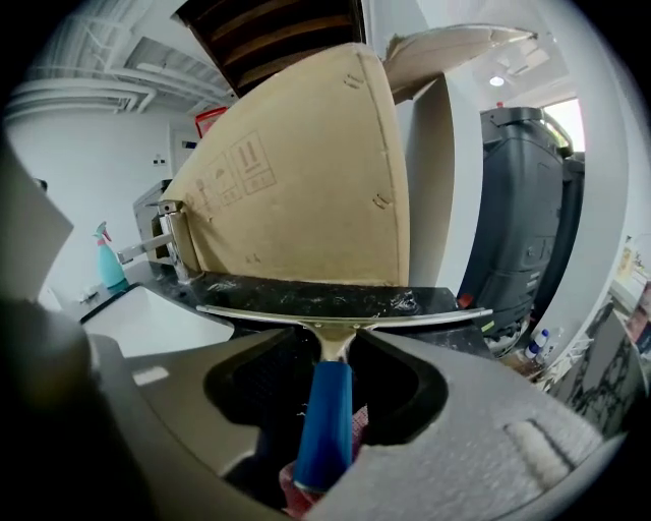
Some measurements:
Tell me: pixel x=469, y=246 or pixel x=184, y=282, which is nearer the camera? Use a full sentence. Between pixel x=469, y=246 and pixel x=184, y=282, the lens is nearest to pixel x=184, y=282.
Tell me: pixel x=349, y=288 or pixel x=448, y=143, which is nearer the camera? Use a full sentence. Between pixel x=349, y=288 and pixel x=448, y=143, the lens is nearest to pixel x=349, y=288.
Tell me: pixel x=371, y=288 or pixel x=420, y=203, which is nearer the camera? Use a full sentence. Between pixel x=371, y=288 and pixel x=420, y=203, the lens is nearest to pixel x=371, y=288.
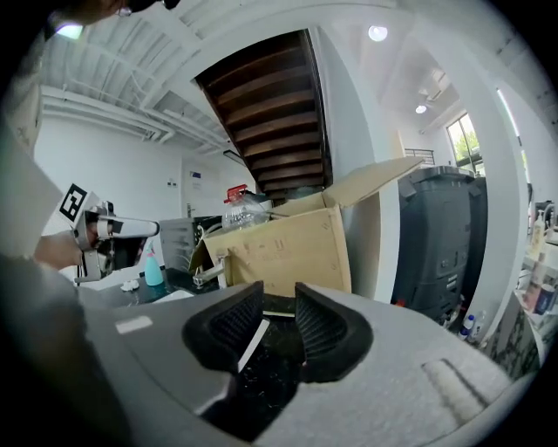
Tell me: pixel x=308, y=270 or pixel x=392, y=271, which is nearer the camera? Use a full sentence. Between pixel x=308, y=270 and pixel x=392, y=271, the lens is nearest to pixel x=308, y=270.
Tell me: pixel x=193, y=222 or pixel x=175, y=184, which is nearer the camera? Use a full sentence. Between pixel x=193, y=222 and pixel x=175, y=184, the lens is nearest to pixel x=193, y=222.
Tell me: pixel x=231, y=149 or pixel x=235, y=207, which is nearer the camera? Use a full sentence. Between pixel x=231, y=149 and pixel x=235, y=207, the lens is nearest to pixel x=235, y=207.
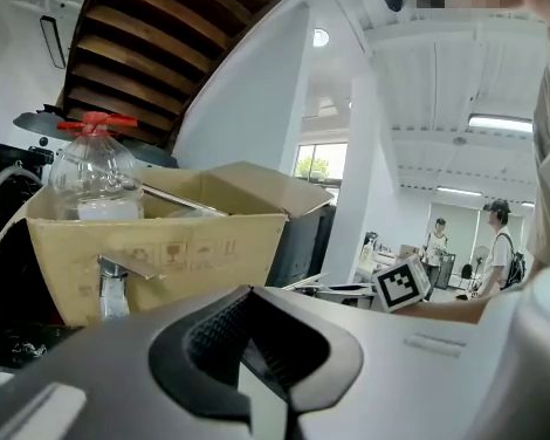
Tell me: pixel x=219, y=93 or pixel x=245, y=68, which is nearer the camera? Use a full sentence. Between pixel x=219, y=93 and pixel x=245, y=68, the lens is nearest to pixel x=245, y=68.
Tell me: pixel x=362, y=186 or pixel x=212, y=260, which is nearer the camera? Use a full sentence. Between pixel x=362, y=186 and pixel x=212, y=260, the lens is nearest to pixel x=212, y=260.
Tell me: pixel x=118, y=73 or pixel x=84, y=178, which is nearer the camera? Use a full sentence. Between pixel x=118, y=73 and pixel x=84, y=178, the lens is nearest to pixel x=84, y=178.
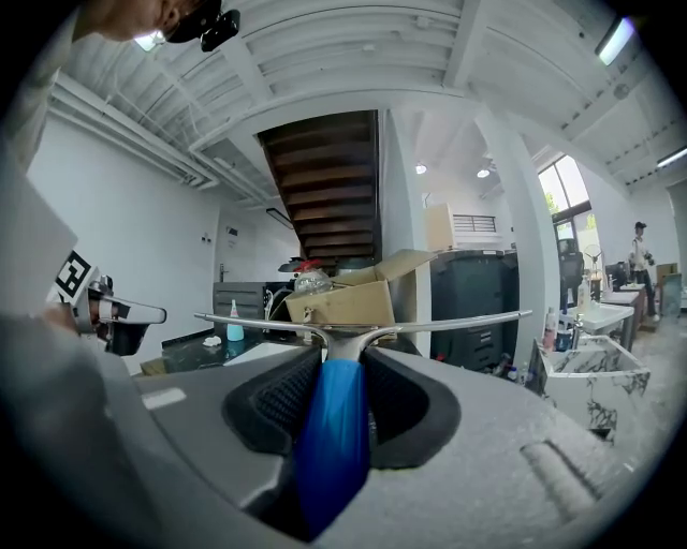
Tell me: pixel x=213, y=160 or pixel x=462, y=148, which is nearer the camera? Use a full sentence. Between pixel x=213, y=160 and pixel x=462, y=148, the lens is nearest to pixel x=213, y=160.
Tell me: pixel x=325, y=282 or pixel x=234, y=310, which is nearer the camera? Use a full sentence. Between pixel x=325, y=282 and pixel x=234, y=310, the lens is nearest to pixel x=234, y=310.
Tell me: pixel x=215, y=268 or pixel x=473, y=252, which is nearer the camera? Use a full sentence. Between pixel x=215, y=268 and pixel x=473, y=252, the lens is nearest to pixel x=473, y=252.
